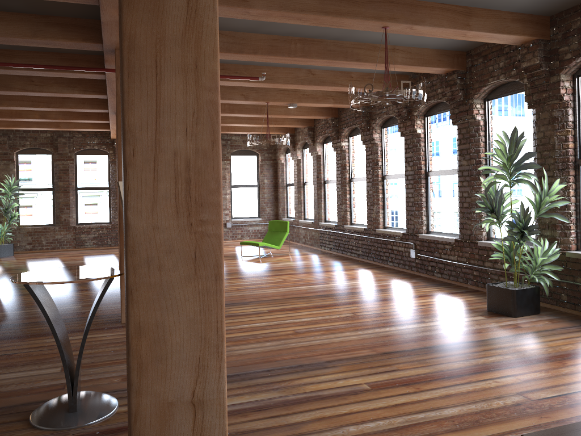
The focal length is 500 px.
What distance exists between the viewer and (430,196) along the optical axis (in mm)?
8430

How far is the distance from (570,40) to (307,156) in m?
8.76

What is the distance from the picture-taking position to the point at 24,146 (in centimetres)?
1356

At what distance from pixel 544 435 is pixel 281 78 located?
6.71 meters

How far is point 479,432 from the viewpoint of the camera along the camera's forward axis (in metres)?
2.91

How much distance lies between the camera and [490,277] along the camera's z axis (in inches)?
270

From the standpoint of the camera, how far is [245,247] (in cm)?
1373

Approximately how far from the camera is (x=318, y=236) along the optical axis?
41.9ft

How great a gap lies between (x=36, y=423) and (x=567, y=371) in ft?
12.4

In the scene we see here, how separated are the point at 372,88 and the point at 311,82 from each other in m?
3.20

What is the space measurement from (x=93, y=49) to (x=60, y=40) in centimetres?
41

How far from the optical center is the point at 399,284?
7.68 m

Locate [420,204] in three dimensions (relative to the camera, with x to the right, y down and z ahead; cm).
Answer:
(221, 16, 851)

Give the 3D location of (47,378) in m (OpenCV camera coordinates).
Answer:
(-1.91, 1.45, 3.96)

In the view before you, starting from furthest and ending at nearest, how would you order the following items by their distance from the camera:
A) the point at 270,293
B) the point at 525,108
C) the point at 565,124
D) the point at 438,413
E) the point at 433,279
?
1. the point at 433,279
2. the point at 270,293
3. the point at 525,108
4. the point at 565,124
5. the point at 438,413

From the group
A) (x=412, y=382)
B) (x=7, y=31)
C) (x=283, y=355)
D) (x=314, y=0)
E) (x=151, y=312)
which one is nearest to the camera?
(x=151, y=312)

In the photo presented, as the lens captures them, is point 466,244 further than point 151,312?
Yes

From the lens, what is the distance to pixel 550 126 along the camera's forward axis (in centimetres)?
587

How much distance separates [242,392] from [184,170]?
254 cm

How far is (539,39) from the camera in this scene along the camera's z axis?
18.9 feet

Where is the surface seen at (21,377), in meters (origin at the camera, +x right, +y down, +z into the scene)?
(-2.14, 1.45, 4.00)

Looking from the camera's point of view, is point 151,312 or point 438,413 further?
point 438,413

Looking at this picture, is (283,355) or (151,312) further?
(283,355)
